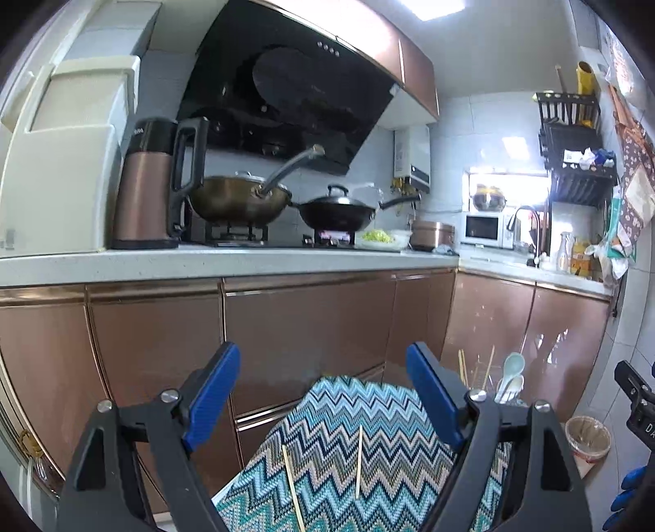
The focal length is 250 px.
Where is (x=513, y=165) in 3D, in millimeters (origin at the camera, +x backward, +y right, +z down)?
(-1291, 1351, -786)

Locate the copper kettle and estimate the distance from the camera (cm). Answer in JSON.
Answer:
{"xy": [153, 186], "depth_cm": 35.7}

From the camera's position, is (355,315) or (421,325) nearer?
(355,315)

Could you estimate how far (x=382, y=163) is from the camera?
1.550 metres

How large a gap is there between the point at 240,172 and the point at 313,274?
2.223ft

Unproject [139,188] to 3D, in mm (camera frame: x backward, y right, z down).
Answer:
(-341, -332, -157)

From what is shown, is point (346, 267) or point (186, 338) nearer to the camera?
point (186, 338)

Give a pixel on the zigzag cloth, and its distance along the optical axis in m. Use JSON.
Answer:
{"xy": [327, 418], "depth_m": 0.478}

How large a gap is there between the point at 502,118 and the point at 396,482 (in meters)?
2.177

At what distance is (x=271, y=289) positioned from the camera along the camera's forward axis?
1.639 ft

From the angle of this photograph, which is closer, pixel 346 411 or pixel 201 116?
pixel 346 411

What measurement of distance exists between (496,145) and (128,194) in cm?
208.8

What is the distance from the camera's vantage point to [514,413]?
0.205 feet

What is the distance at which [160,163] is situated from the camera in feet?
1.165

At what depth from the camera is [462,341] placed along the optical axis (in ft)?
3.839

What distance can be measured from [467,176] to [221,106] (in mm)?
1714

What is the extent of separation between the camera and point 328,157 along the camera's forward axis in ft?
3.777

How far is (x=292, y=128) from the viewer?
2.996 feet

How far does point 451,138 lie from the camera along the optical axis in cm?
161.3
